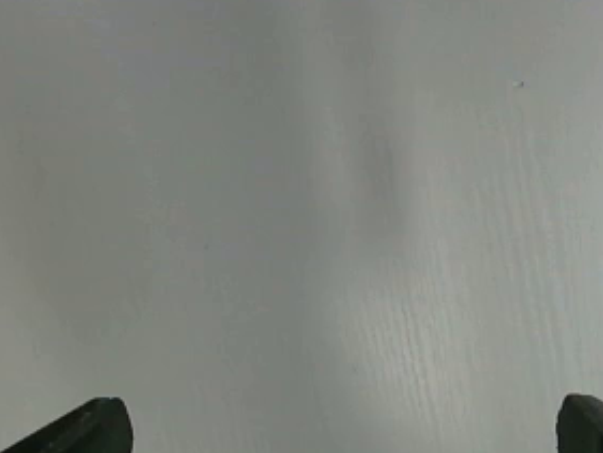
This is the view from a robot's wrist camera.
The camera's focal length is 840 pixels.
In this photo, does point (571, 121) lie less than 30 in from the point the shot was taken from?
Yep

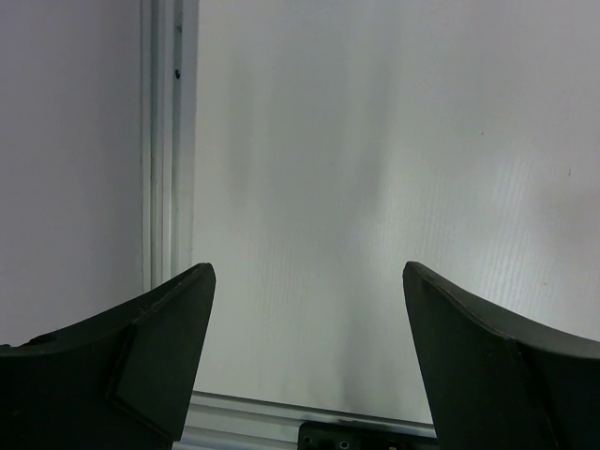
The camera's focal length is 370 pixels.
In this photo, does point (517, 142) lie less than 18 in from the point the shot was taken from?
Yep

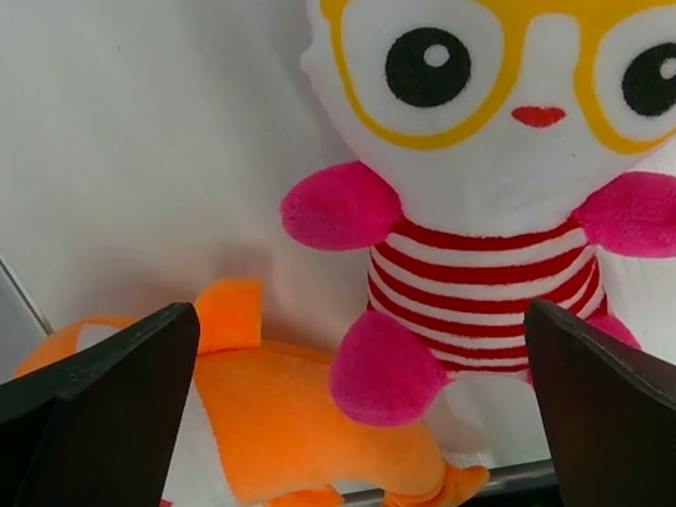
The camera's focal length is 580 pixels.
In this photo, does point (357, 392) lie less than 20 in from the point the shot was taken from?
Yep

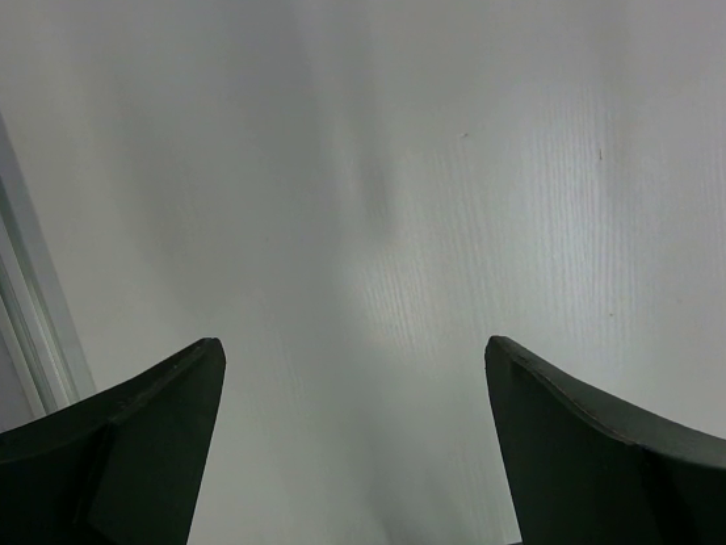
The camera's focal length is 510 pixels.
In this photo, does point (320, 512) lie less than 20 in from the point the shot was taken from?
Yep

